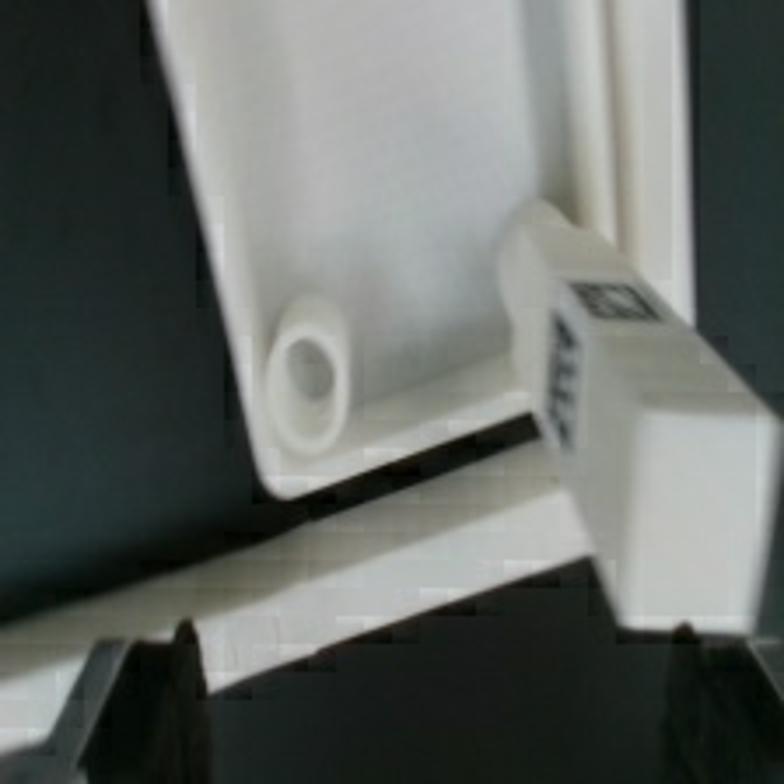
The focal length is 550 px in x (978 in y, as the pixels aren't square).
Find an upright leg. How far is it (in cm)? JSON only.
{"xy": [631, 404], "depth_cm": 12.4}
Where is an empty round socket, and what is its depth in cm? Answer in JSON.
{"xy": [309, 369], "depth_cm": 24.8}
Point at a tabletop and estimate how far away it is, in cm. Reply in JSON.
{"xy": [386, 211], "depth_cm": 23.6}
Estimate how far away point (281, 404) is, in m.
0.229
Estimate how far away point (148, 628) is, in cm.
25.2
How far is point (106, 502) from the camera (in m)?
0.261
